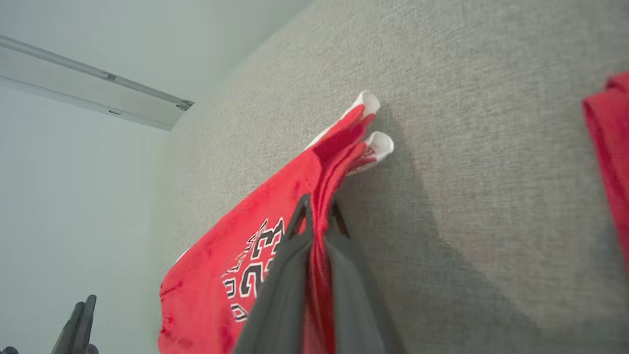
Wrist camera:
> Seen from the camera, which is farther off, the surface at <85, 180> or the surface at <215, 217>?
The surface at <85, 180>
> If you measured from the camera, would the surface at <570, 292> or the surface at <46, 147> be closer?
The surface at <570, 292>
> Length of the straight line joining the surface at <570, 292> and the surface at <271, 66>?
27.5 cm
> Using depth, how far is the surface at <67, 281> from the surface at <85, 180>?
30.6 cm
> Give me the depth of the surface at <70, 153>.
75.1 cm
